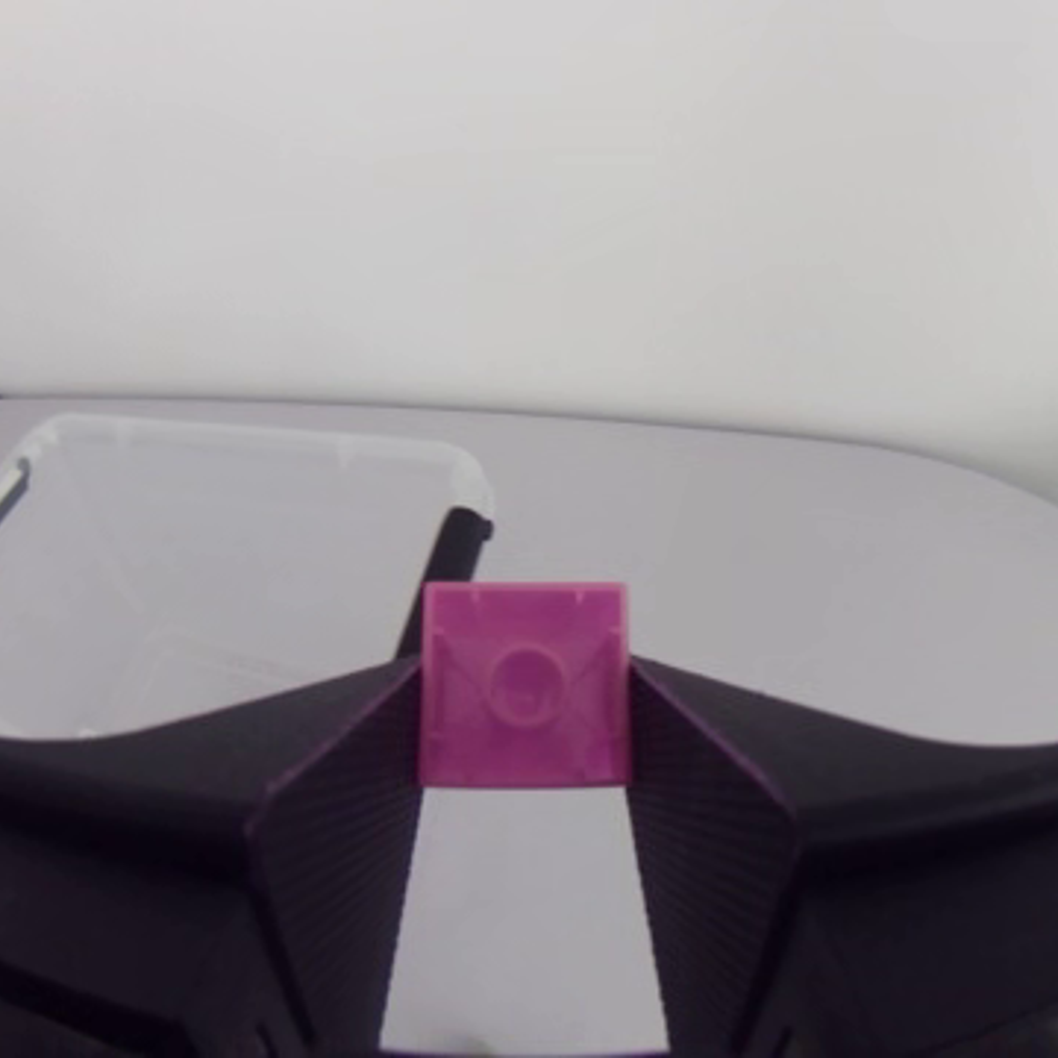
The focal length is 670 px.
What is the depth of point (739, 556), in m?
0.476
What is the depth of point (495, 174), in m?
0.465
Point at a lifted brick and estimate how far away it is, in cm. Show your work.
Position in the image: (524, 662)
Edge pixels: (524, 583), (524, 789)
Apparent span = 789 − 583 = 206 px
True span ≈ 3.1 cm
Depth = focal length × true span ÷ apparent span = 670 × 3.1 ÷ 206 = 10.1 cm
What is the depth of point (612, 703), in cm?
9.5
